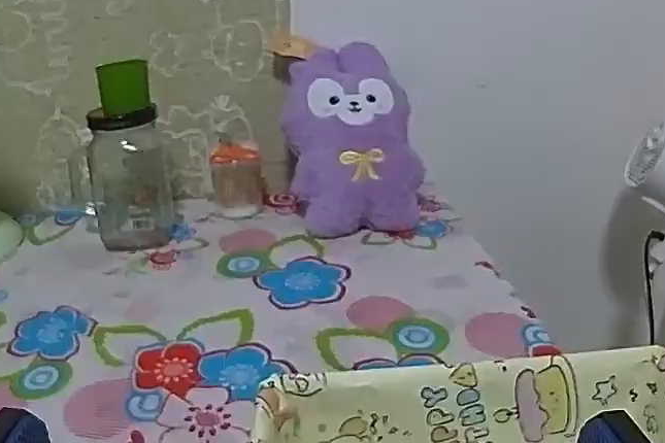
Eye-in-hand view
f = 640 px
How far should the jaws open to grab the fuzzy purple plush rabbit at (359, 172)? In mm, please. It's about 119 millimetres across.
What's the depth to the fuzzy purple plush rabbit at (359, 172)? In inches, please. 24.6 inches.
